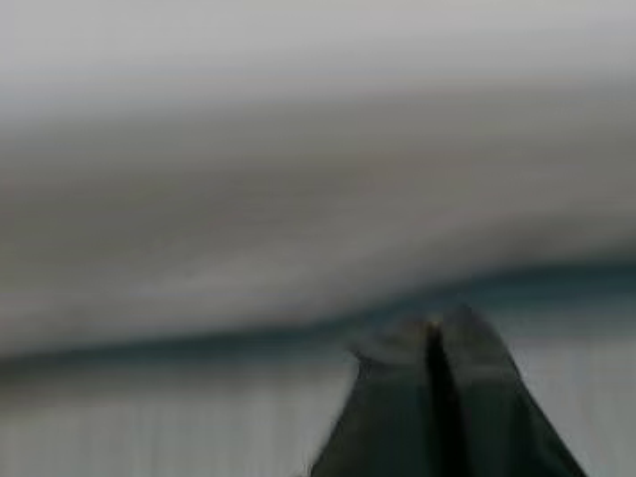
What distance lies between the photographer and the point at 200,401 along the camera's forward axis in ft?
2.576

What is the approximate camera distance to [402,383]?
79mm

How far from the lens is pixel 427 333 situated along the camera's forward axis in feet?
0.298

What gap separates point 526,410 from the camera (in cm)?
7.4

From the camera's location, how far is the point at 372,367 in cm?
8.2

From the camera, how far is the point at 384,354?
8.5cm

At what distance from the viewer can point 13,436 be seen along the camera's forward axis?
2.565 feet
